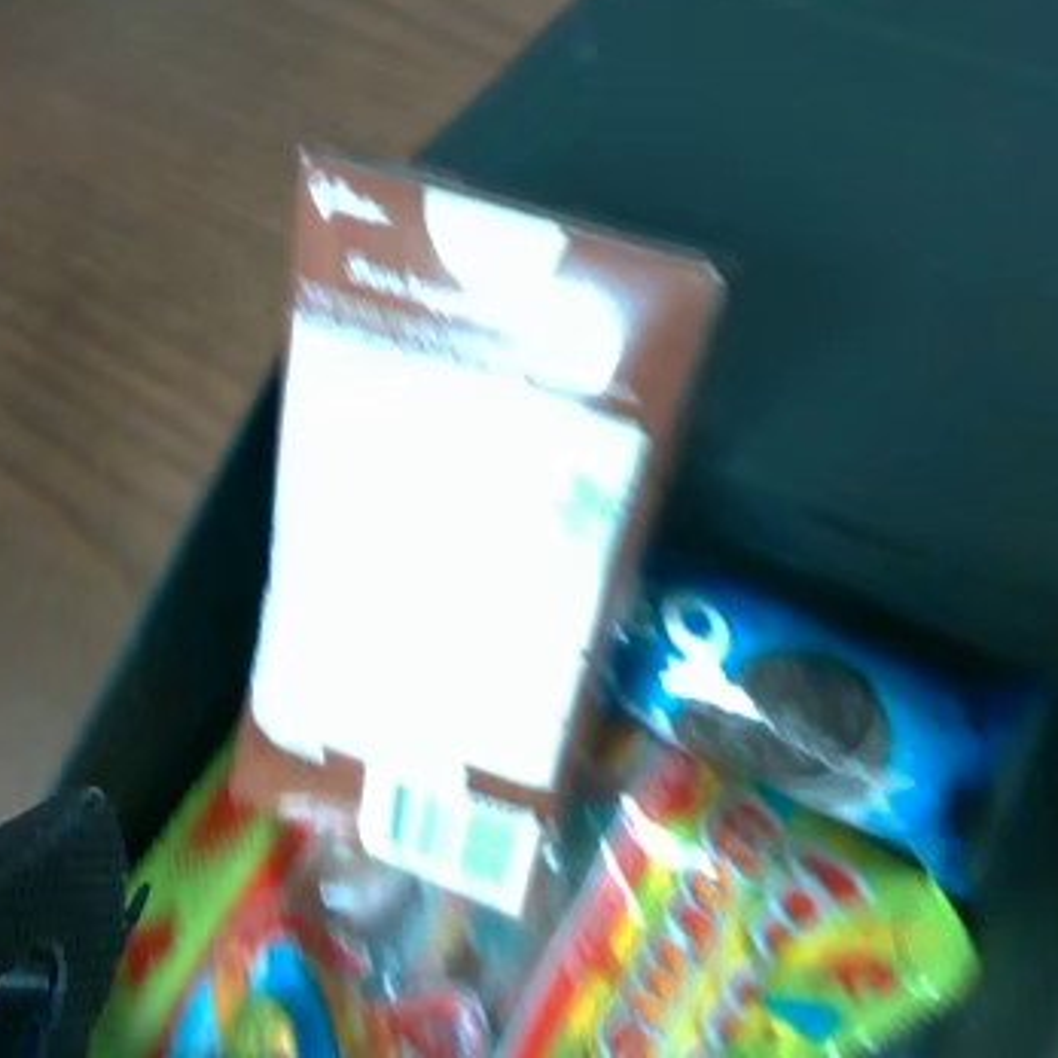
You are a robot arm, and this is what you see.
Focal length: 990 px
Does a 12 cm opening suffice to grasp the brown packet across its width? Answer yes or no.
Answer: yes
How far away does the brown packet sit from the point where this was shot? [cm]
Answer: 16.6
